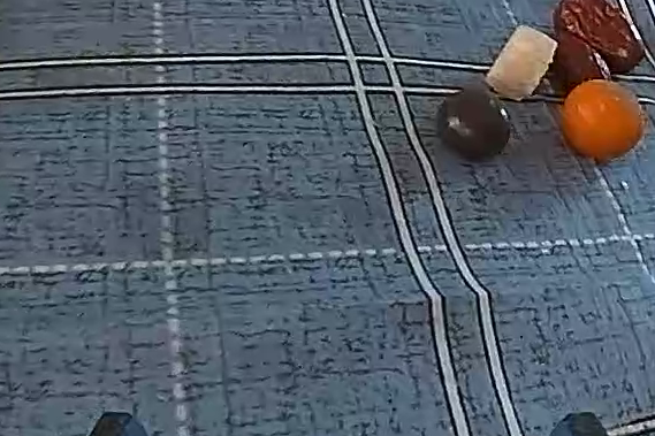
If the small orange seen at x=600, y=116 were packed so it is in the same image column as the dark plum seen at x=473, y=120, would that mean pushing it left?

Yes

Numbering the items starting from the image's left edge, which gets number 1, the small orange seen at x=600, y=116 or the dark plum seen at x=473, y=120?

The dark plum

